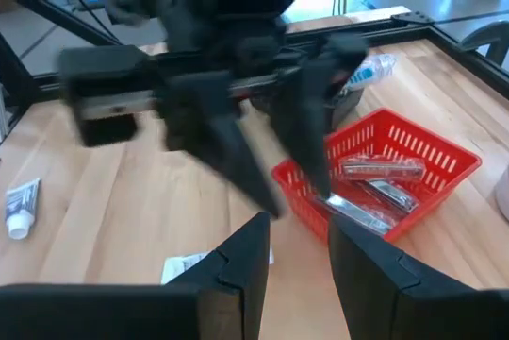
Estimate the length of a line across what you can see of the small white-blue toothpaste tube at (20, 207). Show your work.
Real span ≈ 3.4 cm
Opposite edges: (6, 206), (36, 210)
Span in pixels = sqrt((36 - 6)^2 + (210 - 206)^2) = 30 px
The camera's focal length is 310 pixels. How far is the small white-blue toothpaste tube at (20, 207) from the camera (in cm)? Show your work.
Distance = focal length * real span / span in pixels = 310 * 3.4 / 30 = 35.1 cm
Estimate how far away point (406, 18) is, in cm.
59.2
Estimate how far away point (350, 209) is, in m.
0.289
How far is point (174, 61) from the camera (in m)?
0.151
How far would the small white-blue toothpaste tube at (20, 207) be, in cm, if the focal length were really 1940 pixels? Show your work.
Distance = focal length * real span / span in pixels = 1940 * 3.4 / 30 = 219.9 cm
